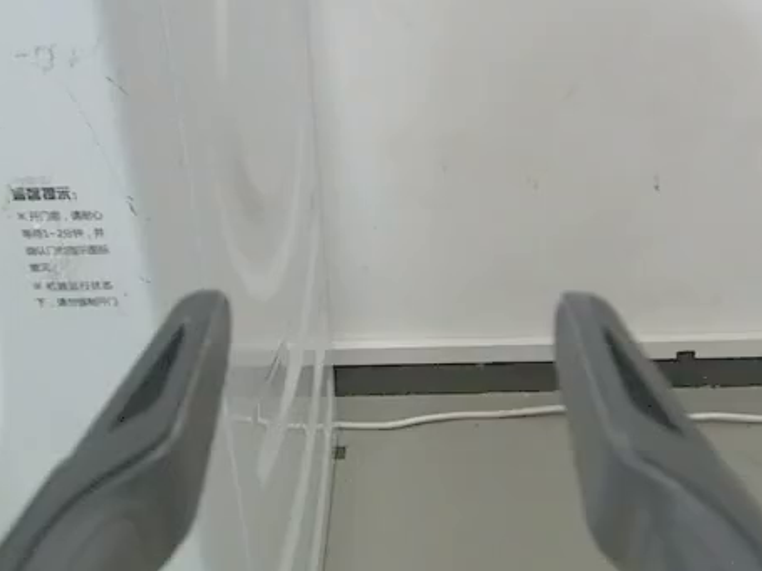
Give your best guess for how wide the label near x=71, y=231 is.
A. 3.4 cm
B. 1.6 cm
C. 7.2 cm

A

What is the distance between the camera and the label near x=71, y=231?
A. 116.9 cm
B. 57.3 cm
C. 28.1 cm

C

